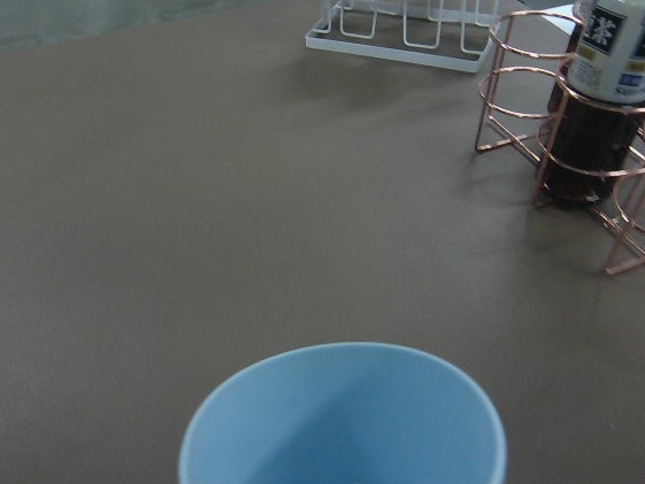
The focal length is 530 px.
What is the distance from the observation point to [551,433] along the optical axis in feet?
1.102

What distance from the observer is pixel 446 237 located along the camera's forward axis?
0.431 m

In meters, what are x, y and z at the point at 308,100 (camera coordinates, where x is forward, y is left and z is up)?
(0.545, 0.014, 0.145)

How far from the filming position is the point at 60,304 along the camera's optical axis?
0.403 metres

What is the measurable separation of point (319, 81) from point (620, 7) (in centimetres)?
29.2

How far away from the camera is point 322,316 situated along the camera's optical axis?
39.0 cm

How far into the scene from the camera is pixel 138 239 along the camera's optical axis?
0.439 metres

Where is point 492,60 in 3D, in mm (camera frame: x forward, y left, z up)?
(578, -183, 196)

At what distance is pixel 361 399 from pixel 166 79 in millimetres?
493

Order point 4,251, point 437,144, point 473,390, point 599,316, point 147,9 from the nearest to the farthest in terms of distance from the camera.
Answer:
point 473,390 → point 599,316 → point 4,251 → point 437,144 → point 147,9

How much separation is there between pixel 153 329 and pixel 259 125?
0.763ft

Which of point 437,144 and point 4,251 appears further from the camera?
point 437,144

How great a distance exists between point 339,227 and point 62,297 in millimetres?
224

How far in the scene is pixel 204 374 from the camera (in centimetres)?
36.5

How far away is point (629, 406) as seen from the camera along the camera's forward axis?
345mm

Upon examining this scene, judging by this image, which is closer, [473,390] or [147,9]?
[473,390]

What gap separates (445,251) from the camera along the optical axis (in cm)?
42.4

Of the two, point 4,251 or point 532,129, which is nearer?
point 4,251

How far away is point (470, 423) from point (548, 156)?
0.336 m

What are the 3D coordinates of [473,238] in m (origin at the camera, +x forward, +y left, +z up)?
(0.430, -0.120, 0.003)

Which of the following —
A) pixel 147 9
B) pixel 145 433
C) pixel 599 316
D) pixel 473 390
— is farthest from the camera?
pixel 147 9

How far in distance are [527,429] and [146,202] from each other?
343mm

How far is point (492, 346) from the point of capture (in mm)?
372
